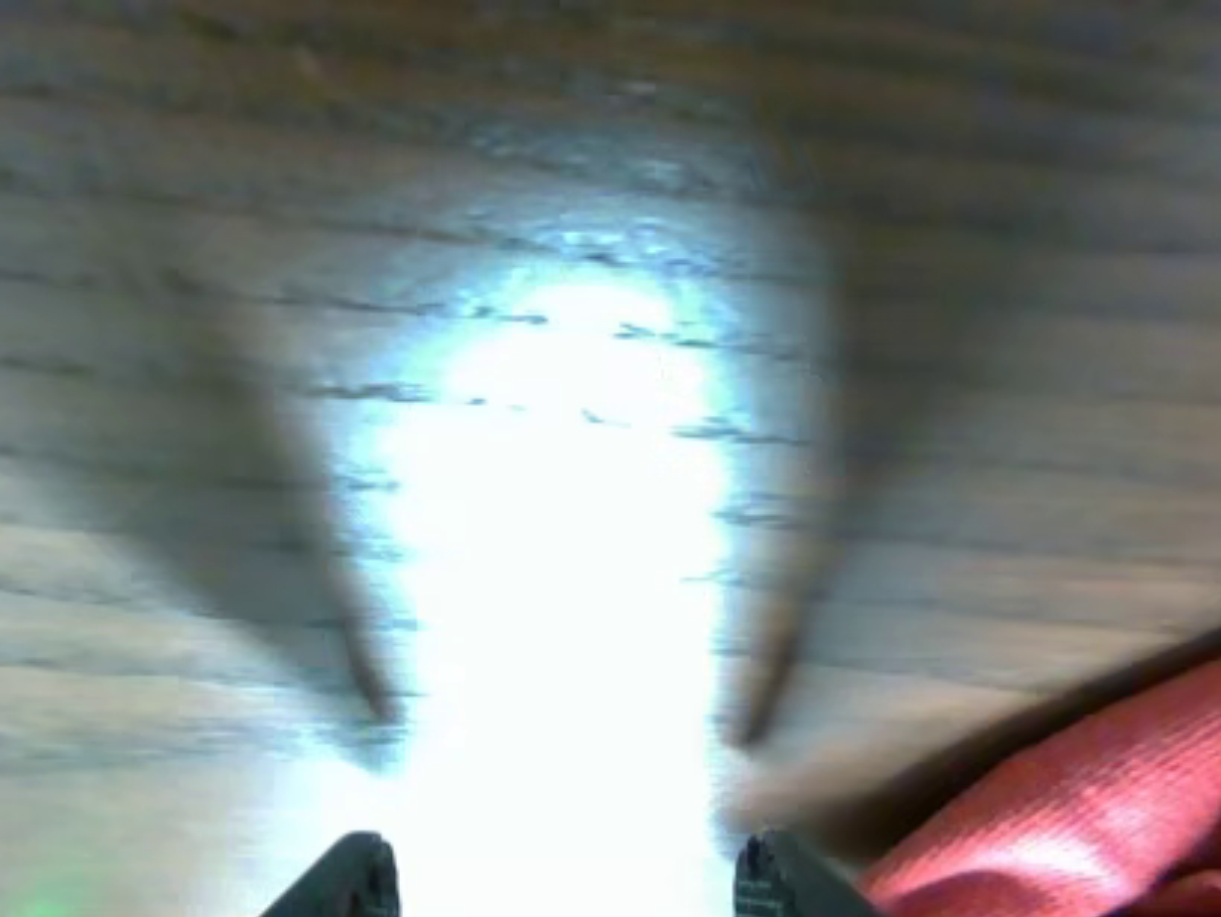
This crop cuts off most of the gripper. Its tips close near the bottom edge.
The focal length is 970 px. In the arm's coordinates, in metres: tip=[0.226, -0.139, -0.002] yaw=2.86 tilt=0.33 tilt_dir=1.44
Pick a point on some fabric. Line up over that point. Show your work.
Fabric: pixel (1204, 891)
Spot straight below the gripper: (552, 785)
Error right in the picture ≈ 0.065 m
Error up in the picture ≈ -0.003 m
Picture right, in the arm's axes = (cos(yaw), sin(yaw)) = (cos(2.86), sin(2.86)) = (-0.961, 0.278)
Picture up, in the arm's axes = (-sin(yaw), cos(yaw)) = (-0.278, -0.961)
Move = error right · picture right + error up · picture up = 0.065 · (-0.961, 0.278) + (-0.003) · (-0.278, -0.961) = (-0.062, 0.021) m
New position = tip + move = (0.226, -0.139) + (-0.062, 0.021) = (0.164, -0.118) m
Distance to move = √((-0.062)² + 0.021²) = 0.065 m
Already lined up (within 0.02 m)? 0.065 ≥ 0.02, so no
